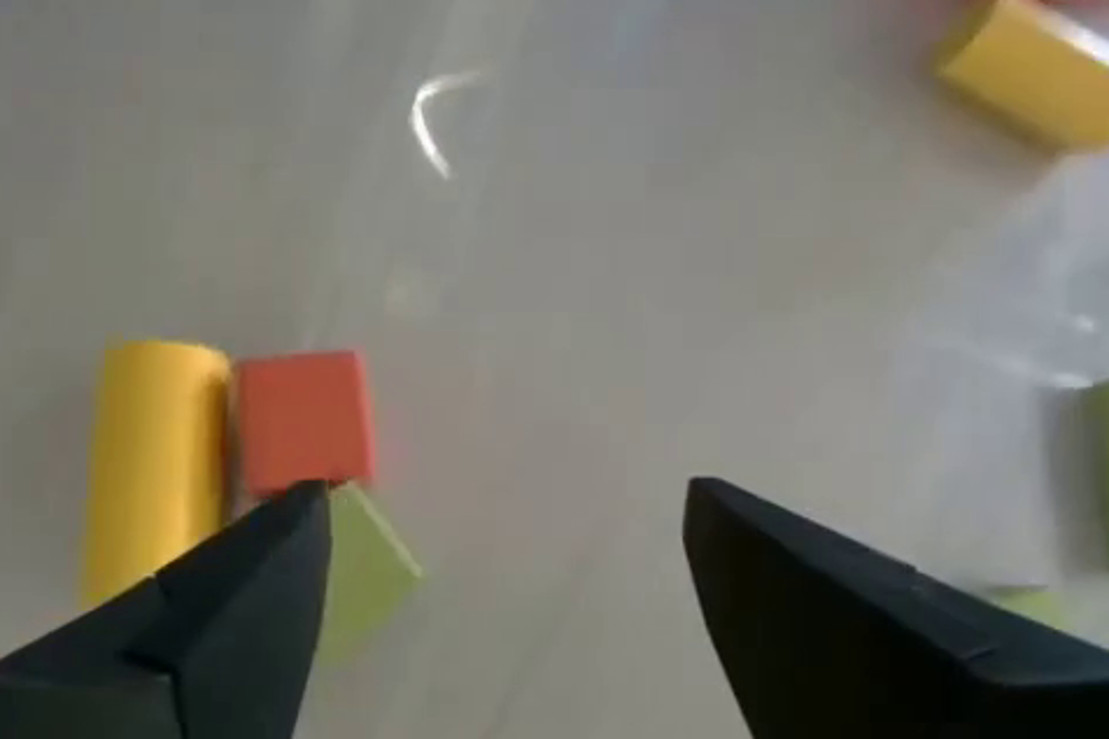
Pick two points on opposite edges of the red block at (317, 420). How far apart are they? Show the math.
Real span ~ 2.9 cm
Opposite edges: (236, 430), (370, 415)
Span in the image = sqrt((370 - 236)**2 + (430 - 415)**2) = 135 px
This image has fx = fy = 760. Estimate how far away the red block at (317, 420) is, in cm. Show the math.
Depth = focal length * real span / span in the image = 760 * 2.9 / 135 = 16.3 cm
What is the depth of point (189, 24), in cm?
21.5
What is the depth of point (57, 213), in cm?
19.7
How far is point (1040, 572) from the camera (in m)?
0.218
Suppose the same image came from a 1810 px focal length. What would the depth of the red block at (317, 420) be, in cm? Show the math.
Depth = focal length * real span / span in the image = 1810 * 2.9 / 135 = 38.9 cm
